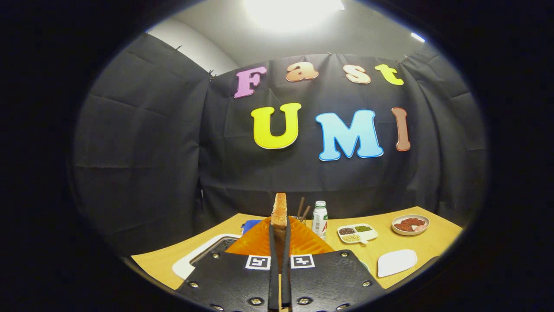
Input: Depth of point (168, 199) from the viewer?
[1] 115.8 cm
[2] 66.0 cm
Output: 2
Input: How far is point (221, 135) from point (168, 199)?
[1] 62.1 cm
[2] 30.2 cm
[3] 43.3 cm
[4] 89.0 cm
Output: 1
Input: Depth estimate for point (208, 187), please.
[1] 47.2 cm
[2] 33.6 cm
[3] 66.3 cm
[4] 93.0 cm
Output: 4
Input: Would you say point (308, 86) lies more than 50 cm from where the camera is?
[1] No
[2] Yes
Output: 2
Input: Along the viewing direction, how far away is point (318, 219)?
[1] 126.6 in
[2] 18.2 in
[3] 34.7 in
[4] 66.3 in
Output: 2
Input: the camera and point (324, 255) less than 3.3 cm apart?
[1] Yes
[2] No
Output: 2
